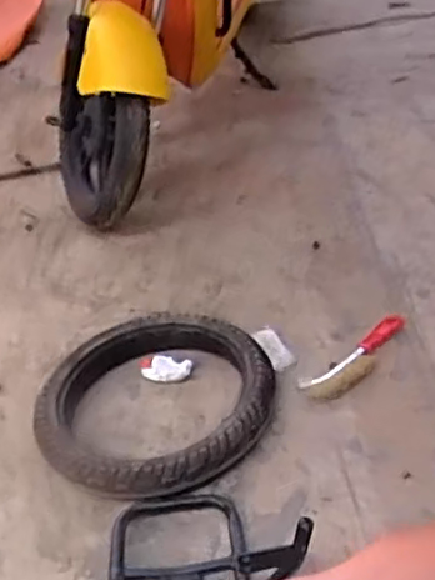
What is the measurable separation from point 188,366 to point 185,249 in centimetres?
40.7

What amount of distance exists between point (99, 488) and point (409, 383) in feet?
1.627

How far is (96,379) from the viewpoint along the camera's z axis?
48.42 inches

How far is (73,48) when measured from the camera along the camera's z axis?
1.481 metres

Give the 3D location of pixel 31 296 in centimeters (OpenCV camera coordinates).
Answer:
(-34.0, 2.0, 144.7)

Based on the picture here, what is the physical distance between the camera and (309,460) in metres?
1.049

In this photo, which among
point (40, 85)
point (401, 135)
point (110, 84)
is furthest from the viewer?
point (40, 85)

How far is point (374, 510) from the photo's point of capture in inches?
37.69

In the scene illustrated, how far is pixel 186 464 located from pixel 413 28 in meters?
1.744

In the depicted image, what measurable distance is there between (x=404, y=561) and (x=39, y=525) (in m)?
0.785

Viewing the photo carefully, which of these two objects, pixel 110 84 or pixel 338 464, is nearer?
pixel 338 464

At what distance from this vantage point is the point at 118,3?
1.517m

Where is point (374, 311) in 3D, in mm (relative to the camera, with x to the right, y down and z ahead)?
(270, 39, 1273)

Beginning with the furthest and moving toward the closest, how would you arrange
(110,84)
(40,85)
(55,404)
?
(40,85) → (110,84) → (55,404)

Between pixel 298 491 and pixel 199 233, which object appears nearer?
pixel 298 491

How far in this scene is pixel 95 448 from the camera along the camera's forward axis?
3.537 feet

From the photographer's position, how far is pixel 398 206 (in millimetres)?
1551

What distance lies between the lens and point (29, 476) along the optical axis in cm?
110.3

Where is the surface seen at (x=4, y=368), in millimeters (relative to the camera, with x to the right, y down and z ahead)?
(-358, 138, 1309)

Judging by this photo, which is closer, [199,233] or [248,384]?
[248,384]

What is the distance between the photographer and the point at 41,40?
8.071ft

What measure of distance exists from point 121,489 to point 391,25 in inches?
70.91

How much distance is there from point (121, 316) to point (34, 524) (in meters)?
0.459
